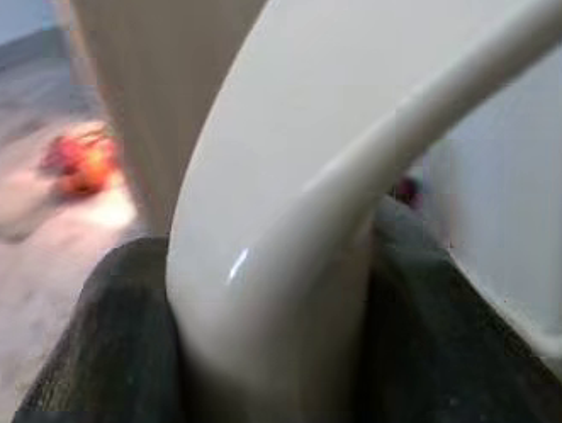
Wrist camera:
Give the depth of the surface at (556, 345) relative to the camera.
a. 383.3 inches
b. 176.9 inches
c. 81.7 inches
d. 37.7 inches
d
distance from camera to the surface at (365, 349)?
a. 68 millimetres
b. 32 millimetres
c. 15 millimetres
a
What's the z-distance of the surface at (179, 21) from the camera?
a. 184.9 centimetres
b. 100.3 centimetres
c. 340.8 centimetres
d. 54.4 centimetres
b
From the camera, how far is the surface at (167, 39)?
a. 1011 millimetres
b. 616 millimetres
a
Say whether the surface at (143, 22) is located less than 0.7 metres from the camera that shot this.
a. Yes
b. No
b
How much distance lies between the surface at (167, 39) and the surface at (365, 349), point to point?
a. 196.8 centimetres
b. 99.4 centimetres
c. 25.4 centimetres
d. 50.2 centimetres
b
